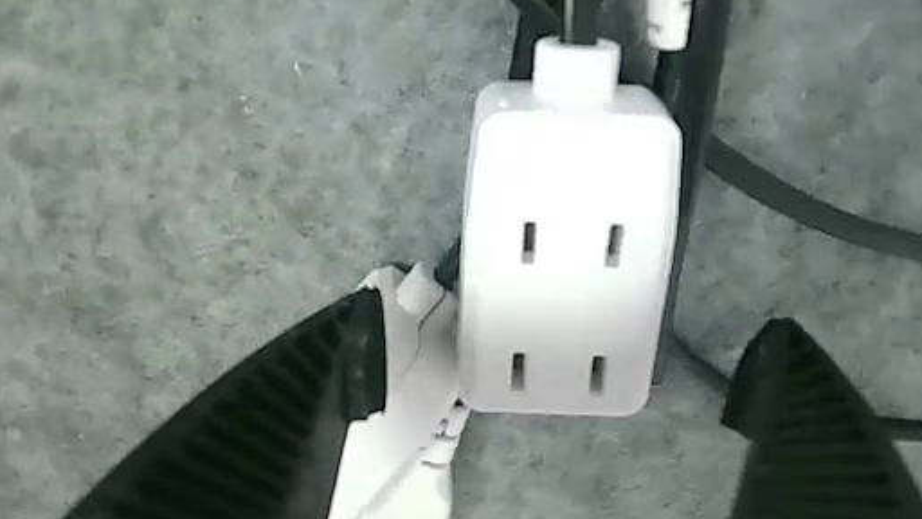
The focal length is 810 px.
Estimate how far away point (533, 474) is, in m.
0.18
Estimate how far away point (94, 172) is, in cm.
14.6
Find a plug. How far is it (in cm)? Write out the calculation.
Position in the image: (577, 152)
Edges: (556, 413), (582, 47)
Apparent size = sqrt((582 - 556)^2 + (413 - 47)^2) = 367 px
True size: about 5.6 cm
Depth = focal length * true size / apparent size = 810 * 5.6 / 367 = 12.4 cm
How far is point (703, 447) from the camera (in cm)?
17.9
